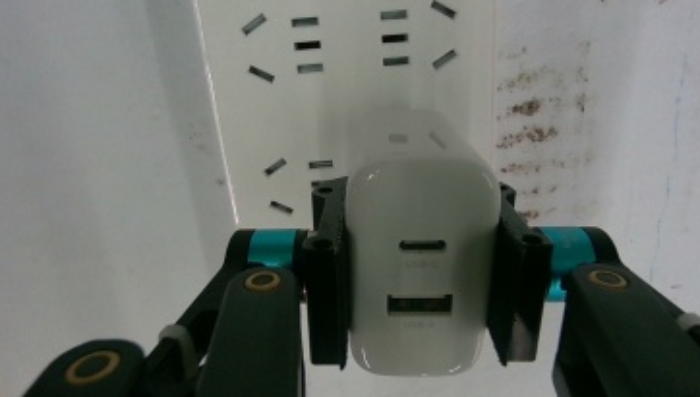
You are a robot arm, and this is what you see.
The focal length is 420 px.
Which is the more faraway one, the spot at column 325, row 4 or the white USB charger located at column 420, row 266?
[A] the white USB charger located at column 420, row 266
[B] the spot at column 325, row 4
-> B
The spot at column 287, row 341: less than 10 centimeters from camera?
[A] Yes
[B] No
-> A
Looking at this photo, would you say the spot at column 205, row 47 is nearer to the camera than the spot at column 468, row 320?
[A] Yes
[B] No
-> B
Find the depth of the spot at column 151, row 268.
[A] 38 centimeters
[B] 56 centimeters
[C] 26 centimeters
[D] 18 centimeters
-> D
